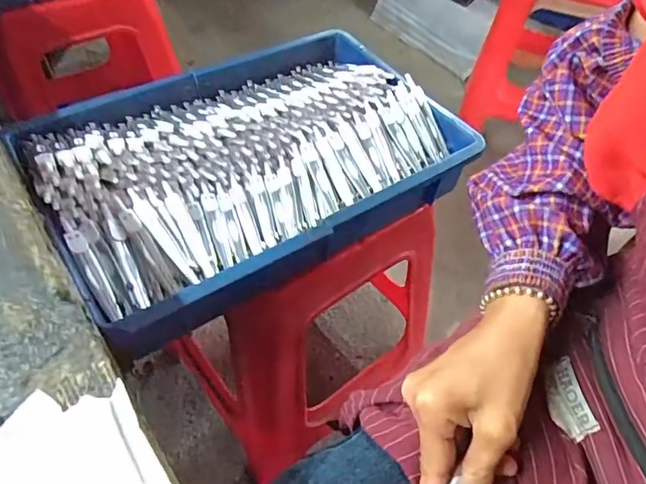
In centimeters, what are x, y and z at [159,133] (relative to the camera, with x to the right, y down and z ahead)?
(-15.3, -10.3, 48.4)

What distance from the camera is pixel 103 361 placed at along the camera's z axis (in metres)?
0.274

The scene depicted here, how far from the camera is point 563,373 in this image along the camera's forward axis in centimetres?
31.6

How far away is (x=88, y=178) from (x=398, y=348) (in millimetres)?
481

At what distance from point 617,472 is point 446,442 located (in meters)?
0.104

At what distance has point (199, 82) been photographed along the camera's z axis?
0.580 metres

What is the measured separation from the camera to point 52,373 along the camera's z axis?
0.886ft

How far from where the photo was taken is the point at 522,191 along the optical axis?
0.329 m

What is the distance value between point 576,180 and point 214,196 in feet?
1.100

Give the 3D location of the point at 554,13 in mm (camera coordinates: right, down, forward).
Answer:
(499, -494, 1041)

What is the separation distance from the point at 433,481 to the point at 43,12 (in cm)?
85.6

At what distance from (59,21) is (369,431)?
0.801 m

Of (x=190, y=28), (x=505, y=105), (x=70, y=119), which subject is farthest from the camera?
(x=190, y=28)

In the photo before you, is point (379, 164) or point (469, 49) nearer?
point (379, 164)

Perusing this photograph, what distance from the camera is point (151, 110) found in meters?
0.556

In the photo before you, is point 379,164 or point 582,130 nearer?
point 582,130

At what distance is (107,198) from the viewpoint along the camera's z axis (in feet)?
1.526

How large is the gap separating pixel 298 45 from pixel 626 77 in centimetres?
41.5

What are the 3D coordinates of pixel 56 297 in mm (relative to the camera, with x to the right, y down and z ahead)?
(-151, 32, 297)

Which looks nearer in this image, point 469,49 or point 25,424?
point 25,424

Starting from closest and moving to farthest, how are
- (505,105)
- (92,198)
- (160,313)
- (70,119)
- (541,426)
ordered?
(541,426) < (160,313) < (92,198) < (70,119) < (505,105)

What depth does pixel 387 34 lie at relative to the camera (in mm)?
1509

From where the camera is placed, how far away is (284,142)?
541mm
